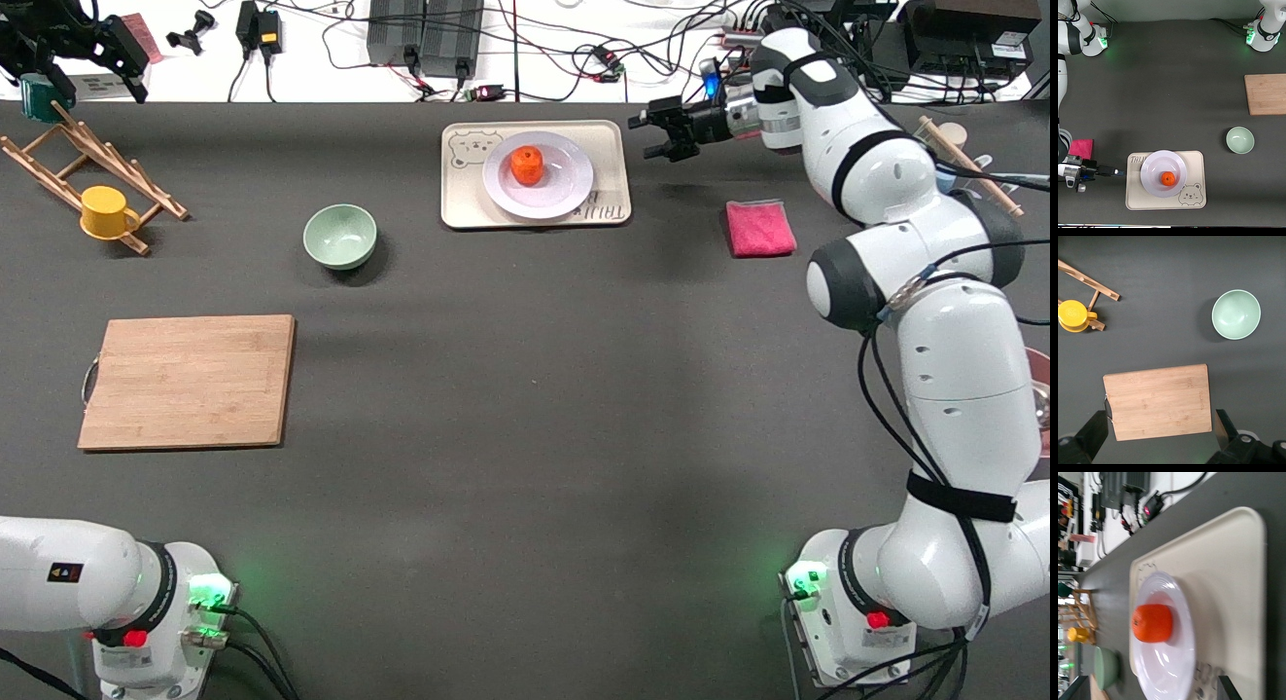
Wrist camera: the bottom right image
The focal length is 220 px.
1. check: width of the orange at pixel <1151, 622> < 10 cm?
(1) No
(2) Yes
(2)
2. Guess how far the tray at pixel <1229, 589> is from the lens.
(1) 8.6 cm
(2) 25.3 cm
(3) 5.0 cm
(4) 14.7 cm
(2)
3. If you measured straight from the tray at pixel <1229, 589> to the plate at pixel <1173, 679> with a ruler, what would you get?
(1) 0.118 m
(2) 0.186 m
(2)
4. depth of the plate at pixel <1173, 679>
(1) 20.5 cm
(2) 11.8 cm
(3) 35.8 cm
(3)
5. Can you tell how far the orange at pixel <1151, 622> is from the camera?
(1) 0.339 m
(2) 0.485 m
(1)
